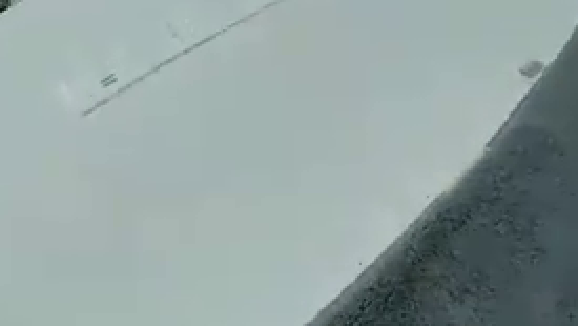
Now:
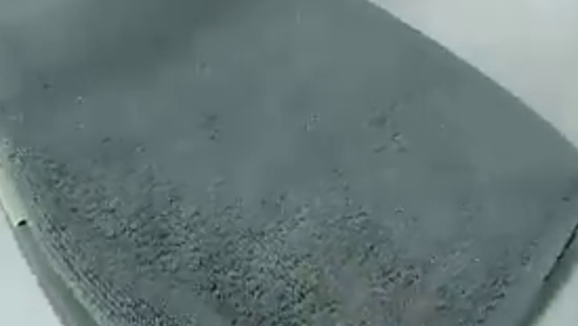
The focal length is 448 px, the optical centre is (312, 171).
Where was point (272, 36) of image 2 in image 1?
out of view
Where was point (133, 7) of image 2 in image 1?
out of view
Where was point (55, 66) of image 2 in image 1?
out of view
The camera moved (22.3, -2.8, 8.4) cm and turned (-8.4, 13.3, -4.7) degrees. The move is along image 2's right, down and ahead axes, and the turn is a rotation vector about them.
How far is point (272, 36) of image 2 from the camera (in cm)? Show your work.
Match in image 1: out of view, so can't triangulate
Estimated depth ≈ 18.4 cm
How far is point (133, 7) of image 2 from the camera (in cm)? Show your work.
Match in image 1: out of view, so can't triangulate
Estimated depth ≈ 19.1 cm
